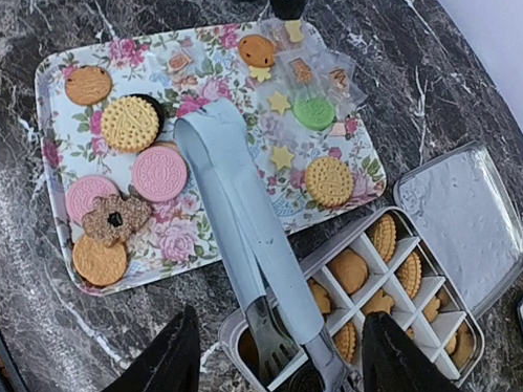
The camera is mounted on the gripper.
<question>What direction should the gripper shift laterally to get closer to the lid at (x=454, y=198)?</question>
<answer>Right.</answer>
<question>Can you say whether moving the gripper left would take it away from the tray at (x=177, y=243)? Reply YES or NO.</question>
<answer>NO.</answer>
<question>Does a forward move of 20 inches take the gripper's fingertips past the lid? Reply YES or NO.</question>
<answer>YES.</answer>
